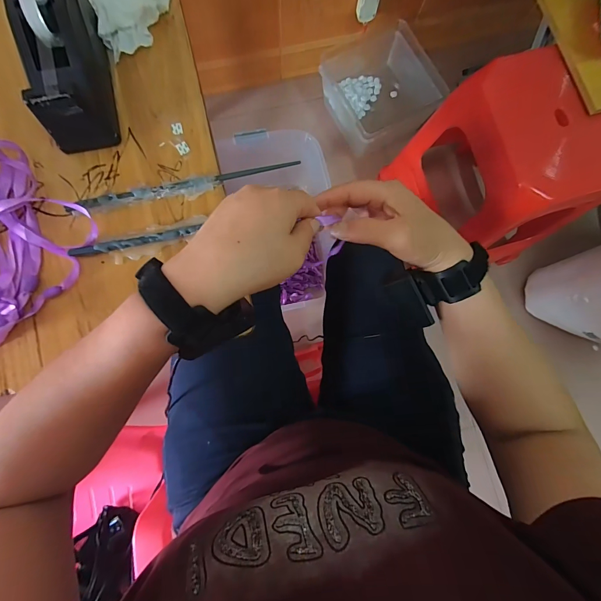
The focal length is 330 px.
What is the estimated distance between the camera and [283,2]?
0.92 m

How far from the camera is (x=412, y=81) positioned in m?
1.10

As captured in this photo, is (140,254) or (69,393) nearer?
(69,393)

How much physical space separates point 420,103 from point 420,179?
37.7cm

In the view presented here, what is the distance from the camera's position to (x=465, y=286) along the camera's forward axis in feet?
1.01

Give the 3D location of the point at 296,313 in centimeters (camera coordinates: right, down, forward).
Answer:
(-1.2, 4.2, 107.4)

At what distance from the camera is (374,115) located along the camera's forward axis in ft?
3.77

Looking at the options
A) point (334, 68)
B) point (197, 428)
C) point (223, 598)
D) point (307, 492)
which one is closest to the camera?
point (223, 598)

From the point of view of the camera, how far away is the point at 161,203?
0.34 metres

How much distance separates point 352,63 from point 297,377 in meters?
1.10

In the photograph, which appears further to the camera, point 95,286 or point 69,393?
point 95,286

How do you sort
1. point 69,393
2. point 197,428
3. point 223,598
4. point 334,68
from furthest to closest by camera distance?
point 334,68, point 197,428, point 69,393, point 223,598

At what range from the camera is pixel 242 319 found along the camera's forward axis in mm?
289

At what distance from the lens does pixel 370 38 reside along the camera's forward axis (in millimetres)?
1060

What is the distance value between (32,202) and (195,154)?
16.6 cm

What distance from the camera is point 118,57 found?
35.7cm

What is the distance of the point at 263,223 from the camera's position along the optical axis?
23.6cm

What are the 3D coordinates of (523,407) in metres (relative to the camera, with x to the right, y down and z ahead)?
(0.213, 0.102, 0.316)

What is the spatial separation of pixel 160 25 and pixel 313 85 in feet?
2.94

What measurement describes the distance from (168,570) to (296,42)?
1.28m

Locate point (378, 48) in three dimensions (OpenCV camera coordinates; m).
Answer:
(0.257, -0.827, 1.089)

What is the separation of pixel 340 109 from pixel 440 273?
96.4 cm

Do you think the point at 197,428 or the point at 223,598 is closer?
the point at 223,598
